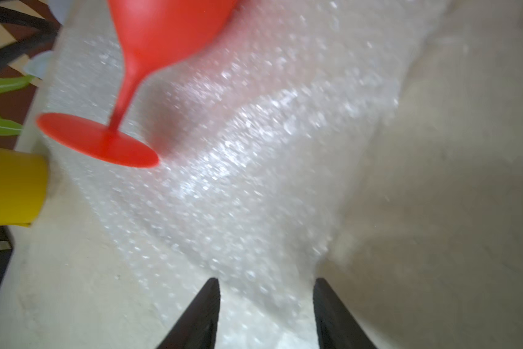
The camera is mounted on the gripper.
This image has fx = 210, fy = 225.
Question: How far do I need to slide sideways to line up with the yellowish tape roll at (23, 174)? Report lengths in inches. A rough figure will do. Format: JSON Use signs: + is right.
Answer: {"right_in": -12}

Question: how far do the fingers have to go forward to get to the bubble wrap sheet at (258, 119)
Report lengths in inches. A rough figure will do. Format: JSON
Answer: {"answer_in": 3}

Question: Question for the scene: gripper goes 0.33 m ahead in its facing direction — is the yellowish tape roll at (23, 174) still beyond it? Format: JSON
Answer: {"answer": false}

